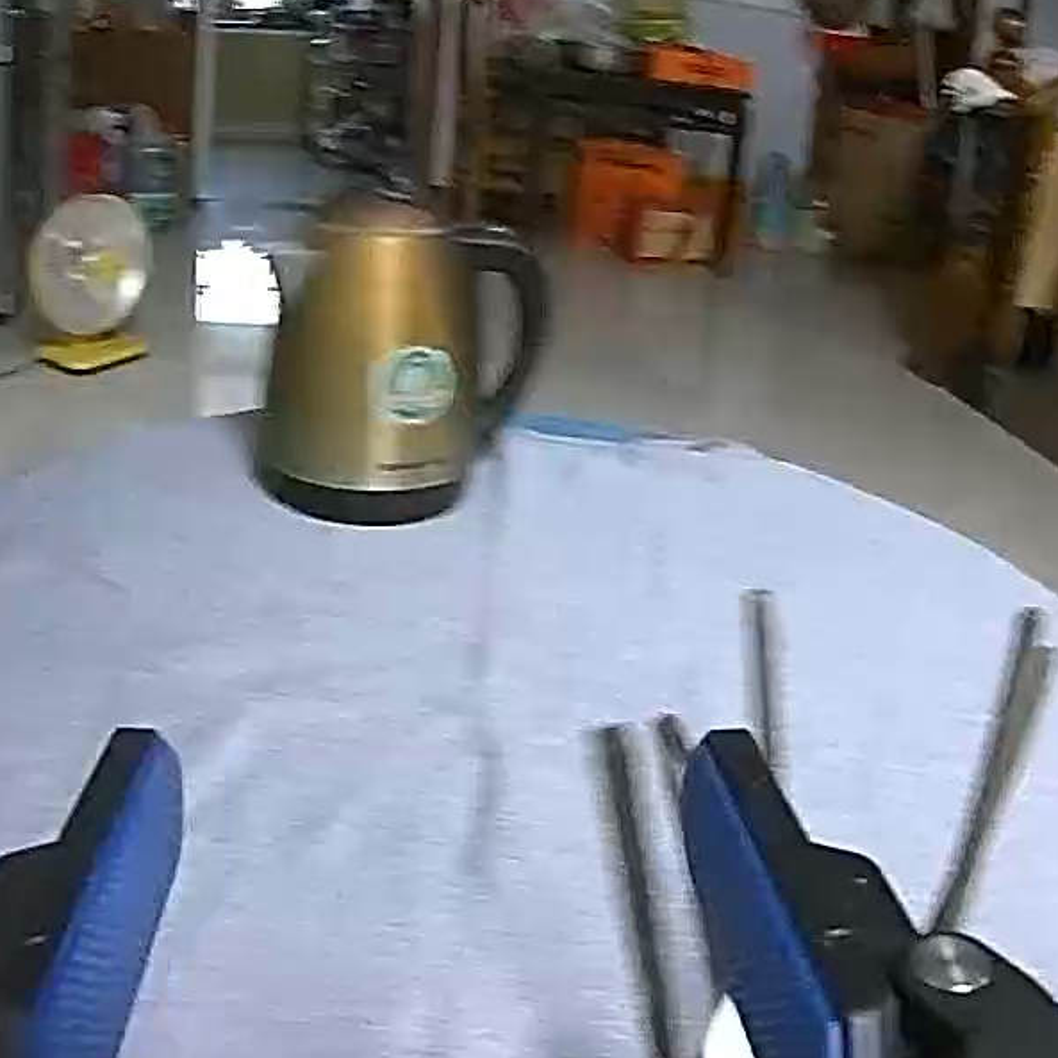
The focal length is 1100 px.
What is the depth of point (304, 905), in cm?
42.2
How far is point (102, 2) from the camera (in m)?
4.304
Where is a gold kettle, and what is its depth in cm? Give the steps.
Location: (380, 411)
Edge pixels: (353, 522), (444, 221)
Size in pixels = √((444 - 353)² + (522 - 221)²) = 314 px
Real size ≈ 21.0 cm
Distance = focal length × real size / size in pixels = 1100 × 21.0 / 314 = 73.6 cm
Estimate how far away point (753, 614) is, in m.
0.651
